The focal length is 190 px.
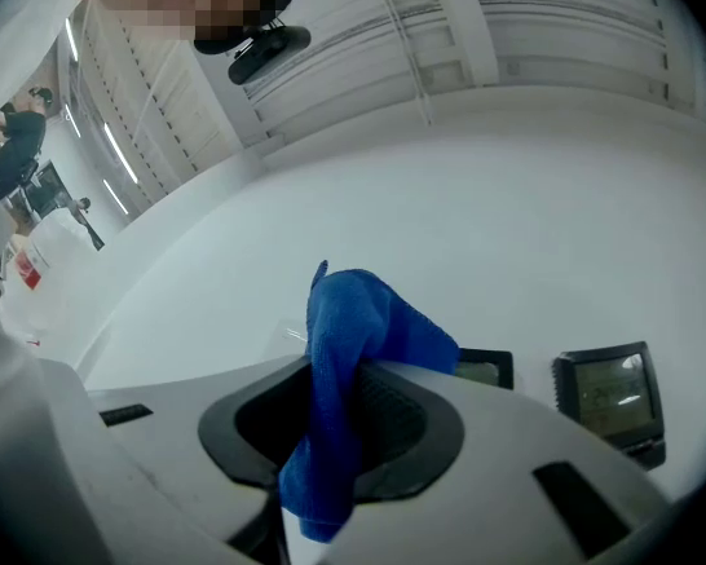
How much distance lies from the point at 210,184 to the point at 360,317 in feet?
5.096

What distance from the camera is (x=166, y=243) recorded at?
34.09 inches

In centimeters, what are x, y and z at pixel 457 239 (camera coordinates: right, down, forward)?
(12.6, -4.9, 21.8)

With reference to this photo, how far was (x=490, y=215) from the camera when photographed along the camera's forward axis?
8.76 inches

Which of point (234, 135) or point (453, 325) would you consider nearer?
point (453, 325)

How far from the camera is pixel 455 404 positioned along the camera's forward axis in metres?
0.065

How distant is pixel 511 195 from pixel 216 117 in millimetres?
2320

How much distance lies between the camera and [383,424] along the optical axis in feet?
0.280

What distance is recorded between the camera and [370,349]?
108mm

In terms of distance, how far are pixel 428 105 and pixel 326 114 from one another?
106.1 centimetres

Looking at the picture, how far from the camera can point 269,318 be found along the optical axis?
0.801 feet

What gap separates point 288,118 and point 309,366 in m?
2.111

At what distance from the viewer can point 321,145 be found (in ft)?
3.623

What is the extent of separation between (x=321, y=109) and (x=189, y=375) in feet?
6.303

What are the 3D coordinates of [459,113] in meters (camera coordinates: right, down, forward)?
(0.574, -0.856, 0.728)

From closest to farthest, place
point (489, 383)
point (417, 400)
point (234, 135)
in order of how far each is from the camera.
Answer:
1. point (417, 400)
2. point (489, 383)
3. point (234, 135)

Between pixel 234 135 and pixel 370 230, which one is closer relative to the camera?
pixel 370 230

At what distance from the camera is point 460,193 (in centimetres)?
28.2

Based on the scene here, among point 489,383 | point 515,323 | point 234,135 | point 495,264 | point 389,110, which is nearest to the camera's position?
point 489,383

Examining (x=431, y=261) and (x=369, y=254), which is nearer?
(x=431, y=261)

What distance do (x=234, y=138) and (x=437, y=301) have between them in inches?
86.16

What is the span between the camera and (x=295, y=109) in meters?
1.312

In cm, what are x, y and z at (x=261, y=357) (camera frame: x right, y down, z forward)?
(-9.4, 8.1, 18.9)
